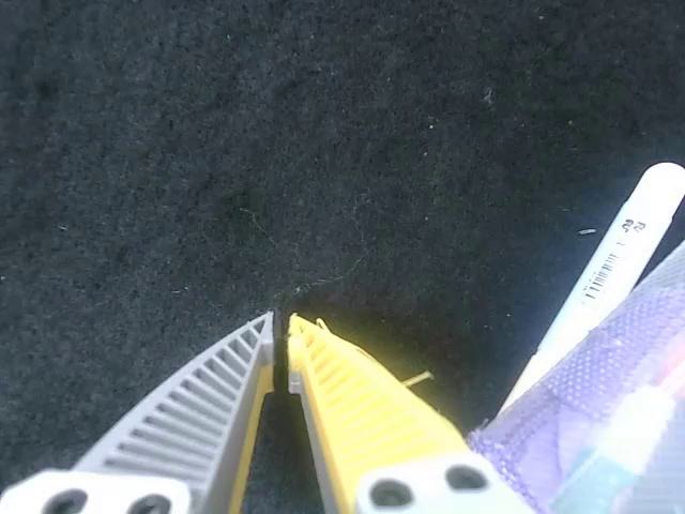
Where along the depth axis is the spot at (309, 65), counting from the camera, in cm? Roughly is fine.
around 17 cm
If I drew a straight line from the spot at (254, 151) to the spot at (667, 77), how long would it be, in cm? Roughly is fine.
around 14 cm
Depth of the spot at (59, 360) from the viewer, in cm? Roughly is fine.
around 16 cm
How far back from the lens is the spot at (667, 77), in cm? Roughly is fine.
around 16 cm
If you stretched a string from the spot at (59, 360) straight to the spot at (309, 65), how long would it be, in cm? Roughly is fine.
around 13 cm
Where along the depth axis is the spot at (294, 134), counting from the camera, in cm? Roughly is fine.
around 17 cm
Where along the depth axis is the spot at (254, 151), counting from the camera, in cm? Roughly is fine.
around 17 cm
Tell me the distance from the viewpoint to the spot at (43, 47). Give it in cm. Roughly is fine.
around 17 cm
